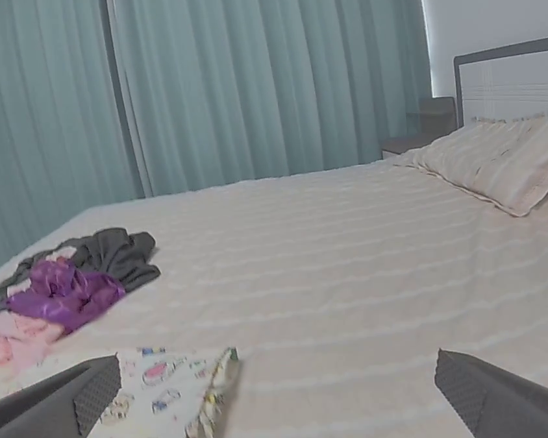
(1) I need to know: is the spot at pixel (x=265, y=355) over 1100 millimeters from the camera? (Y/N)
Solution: N
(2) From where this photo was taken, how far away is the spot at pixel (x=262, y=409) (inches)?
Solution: 14.8 inches
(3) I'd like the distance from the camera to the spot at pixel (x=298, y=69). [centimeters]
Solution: 170.8 centimeters
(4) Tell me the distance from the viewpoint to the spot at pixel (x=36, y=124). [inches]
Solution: 68.1 inches
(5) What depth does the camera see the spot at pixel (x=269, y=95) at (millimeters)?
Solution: 1747 millimeters
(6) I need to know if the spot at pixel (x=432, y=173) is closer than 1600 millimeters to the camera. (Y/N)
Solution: Y
